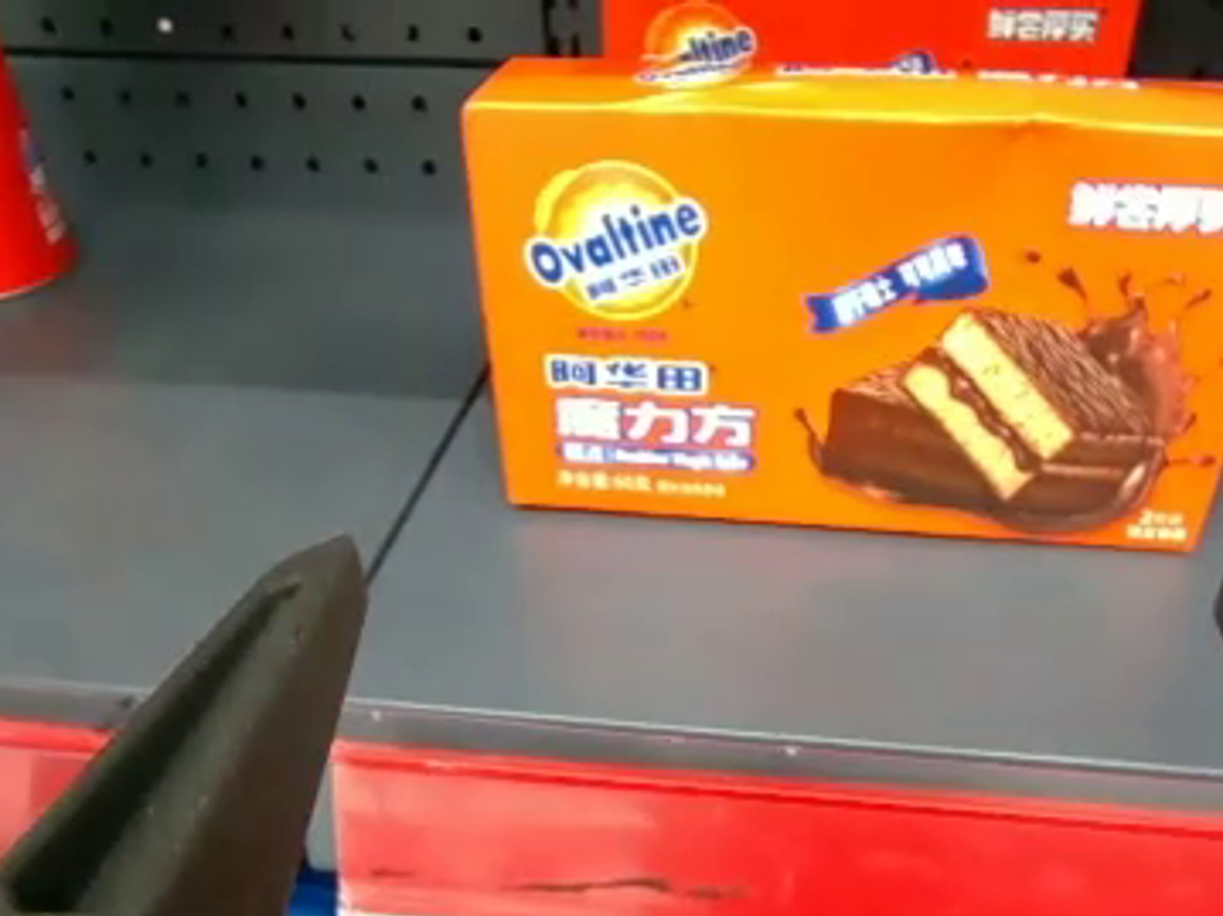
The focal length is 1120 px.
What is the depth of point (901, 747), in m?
0.22
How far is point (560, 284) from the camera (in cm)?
23.8
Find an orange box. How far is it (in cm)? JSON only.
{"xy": [880, 294], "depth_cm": 23.5}
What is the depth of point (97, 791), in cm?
8.3
